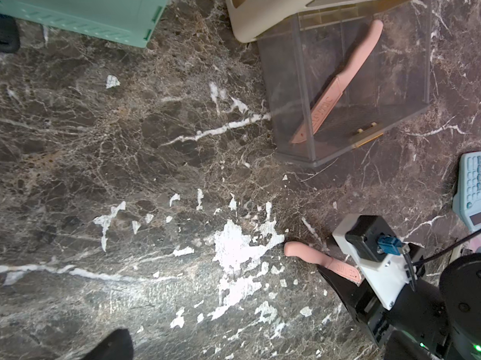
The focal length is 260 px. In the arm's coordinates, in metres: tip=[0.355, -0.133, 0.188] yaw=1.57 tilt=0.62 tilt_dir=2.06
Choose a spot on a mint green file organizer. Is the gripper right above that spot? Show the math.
Mint green file organizer: pixel (103, 2)
Spot straight below the gripper: (155, 224)
Gap right in the picture: about -0.030 m
Gap up in the picture: about 0.140 m
Picture right, in the arm's axes = (cos(yaw), sin(yaw)) = (cos(1.57), sin(1.57)) = (0.001, 1.000)
Picture up, in the arm's axes = (-sin(yaw), cos(yaw)) = (-1.000, 0.001)
Move = gap right * picture right + gap up * picture up = -0.030 * (0.001, 1.000) + 0.140 * (-1.000, 0.001) = (-0.140, -0.030) m
Target = tip + move = (0.355, -0.133) + (-0.140, -0.030) = (0.215, -0.163) m
Length of the move = sqrt((-0.140)^2 + (-0.030)^2) = 0.143 m
Lined up (within 0.02 m)? 0.143 >= 0.02, so no
